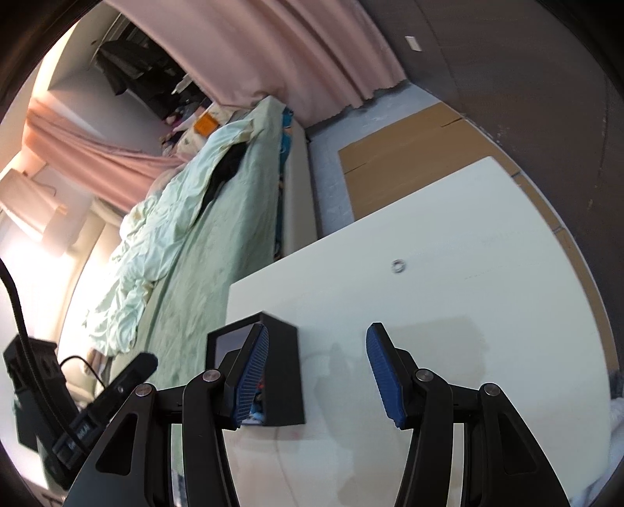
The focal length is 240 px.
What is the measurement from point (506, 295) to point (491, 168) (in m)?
0.15

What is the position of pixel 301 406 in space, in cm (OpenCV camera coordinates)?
(-1.5, 14.5, 22.3)

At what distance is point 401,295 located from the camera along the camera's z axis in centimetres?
22.2

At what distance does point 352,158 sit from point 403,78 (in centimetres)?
76.8

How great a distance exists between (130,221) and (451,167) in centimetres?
179.8

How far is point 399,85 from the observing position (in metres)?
1.24

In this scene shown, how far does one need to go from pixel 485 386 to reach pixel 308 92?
1637 mm

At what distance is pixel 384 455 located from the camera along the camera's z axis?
0.511 feet

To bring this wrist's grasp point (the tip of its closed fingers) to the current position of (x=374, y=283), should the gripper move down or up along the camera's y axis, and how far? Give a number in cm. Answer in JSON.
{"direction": "up", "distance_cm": 2.1}

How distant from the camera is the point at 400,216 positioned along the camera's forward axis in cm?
26.0

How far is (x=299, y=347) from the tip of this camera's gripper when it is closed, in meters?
0.15

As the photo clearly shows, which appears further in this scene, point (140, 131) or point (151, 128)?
point (151, 128)

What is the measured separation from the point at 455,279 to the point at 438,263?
2.5cm

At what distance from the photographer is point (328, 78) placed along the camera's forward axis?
3.724 ft

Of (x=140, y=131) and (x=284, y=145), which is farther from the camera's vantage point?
(x=140, y=131)

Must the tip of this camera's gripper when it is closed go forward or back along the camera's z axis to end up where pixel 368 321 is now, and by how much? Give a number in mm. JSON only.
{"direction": "forward", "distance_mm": 101}

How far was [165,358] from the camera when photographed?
17.97 inches

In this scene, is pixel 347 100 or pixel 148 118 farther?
pixel 148 118

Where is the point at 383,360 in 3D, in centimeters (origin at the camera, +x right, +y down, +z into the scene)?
(2.8, 3.8, 9.1)

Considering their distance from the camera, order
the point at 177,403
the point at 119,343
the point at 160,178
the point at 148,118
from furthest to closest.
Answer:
the point at 148,118, the point at 160,178, the point at 119,343, the point at 177,403

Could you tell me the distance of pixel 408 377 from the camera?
0.08 metres

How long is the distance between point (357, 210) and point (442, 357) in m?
0.85

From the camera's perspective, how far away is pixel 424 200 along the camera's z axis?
0.25m

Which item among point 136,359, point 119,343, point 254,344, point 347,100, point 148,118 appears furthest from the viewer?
point 148,118

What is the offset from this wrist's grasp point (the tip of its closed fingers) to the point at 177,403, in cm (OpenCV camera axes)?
(-4.9, 1.0, -6.5)

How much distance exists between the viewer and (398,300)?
0.22 metres

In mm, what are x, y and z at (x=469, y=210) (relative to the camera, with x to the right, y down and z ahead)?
(160, -61, 208)
